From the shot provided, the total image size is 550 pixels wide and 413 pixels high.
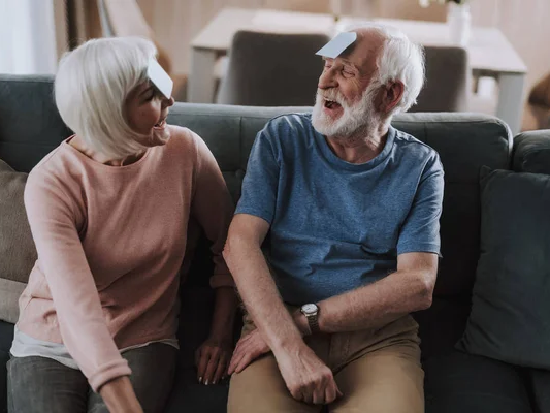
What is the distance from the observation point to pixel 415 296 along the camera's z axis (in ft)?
4.99

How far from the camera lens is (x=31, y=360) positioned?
1476 mm

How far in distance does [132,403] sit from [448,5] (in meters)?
3.27

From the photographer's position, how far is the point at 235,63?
267 cm

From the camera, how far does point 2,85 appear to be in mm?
1888

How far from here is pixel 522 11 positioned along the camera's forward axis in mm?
4663

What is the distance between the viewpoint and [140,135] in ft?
4.72

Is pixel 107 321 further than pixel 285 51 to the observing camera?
No

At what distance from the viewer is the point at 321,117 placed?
159 cm

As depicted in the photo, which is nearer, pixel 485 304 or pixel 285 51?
pixel 485 304

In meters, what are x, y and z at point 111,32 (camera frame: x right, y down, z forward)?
(-0.77, -0.83, 3.41)

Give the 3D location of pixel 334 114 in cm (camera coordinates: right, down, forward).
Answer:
(13, -20, 158)

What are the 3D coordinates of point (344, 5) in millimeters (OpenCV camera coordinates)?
(459, -1333, 4742)

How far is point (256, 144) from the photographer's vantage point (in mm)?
1626

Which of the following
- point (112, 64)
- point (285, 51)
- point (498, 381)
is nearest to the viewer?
point (112, 64)

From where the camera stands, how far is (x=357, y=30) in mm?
1572

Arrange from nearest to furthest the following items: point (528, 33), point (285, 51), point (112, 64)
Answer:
point (112, 64) < point (285, 51) < point (528, 33)

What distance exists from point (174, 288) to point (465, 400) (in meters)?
0.69

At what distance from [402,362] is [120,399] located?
1.95ft

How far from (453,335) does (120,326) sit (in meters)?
0.82

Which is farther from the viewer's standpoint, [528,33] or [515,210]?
[528,33]

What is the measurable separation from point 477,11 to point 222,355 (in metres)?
3.72

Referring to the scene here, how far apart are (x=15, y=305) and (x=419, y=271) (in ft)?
3.06
